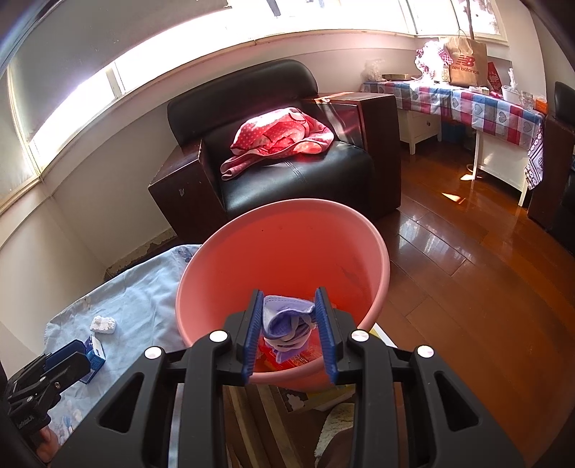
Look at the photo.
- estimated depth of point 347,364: 0.069 m
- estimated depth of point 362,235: 0.234 m
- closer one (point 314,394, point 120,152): point 314,394
